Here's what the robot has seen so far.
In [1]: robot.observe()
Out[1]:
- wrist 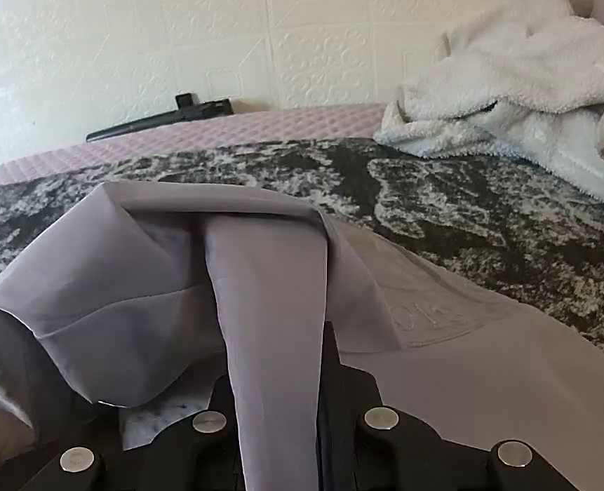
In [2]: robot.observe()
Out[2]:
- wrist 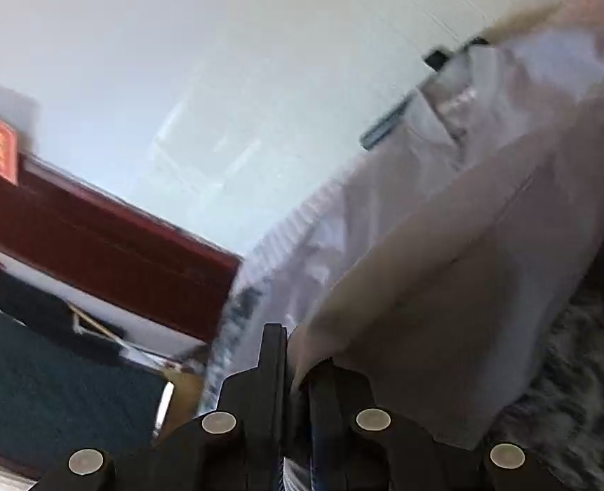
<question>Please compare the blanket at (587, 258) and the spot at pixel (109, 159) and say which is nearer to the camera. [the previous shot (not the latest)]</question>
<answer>blanket at (587, 258)</answer>
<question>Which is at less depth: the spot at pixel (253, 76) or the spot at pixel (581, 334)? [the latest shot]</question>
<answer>spot at pixel (581, 334)</answer>
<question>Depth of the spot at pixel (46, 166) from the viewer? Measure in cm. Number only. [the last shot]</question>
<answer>103.6</answer>
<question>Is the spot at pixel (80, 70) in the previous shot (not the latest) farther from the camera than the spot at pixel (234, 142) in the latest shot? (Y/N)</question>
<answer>N</answer>
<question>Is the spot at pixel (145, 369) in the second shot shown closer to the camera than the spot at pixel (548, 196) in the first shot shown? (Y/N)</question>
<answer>N</answer>
